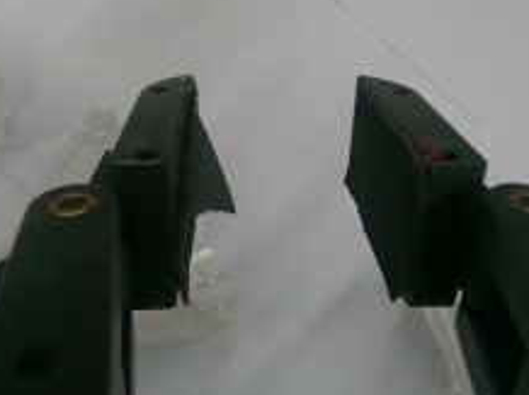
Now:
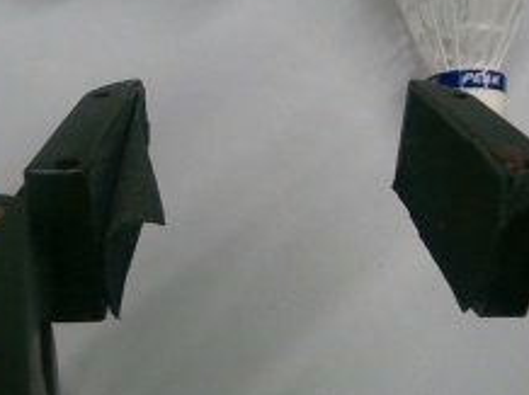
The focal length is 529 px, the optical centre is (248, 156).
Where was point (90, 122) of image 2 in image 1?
on the gripper
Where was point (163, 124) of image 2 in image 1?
out of view
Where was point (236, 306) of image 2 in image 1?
out of view
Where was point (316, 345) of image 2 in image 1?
out of view
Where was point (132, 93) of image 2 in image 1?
on the gripper
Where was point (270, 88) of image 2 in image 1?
out of view
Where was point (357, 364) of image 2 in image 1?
out of view
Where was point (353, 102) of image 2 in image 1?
out of view
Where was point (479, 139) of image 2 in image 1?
on the gripper
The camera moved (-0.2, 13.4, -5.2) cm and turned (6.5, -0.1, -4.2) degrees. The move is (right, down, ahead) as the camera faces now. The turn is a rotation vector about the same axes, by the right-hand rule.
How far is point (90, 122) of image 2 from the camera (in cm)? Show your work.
Match in image 1: it moves with the camera, so can't triangulate
Depth by eye: about 9.2 cm
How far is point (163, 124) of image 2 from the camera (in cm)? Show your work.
Match in image 1: out of view, so can't triangulate
Depth by eye: about 17.3 cm
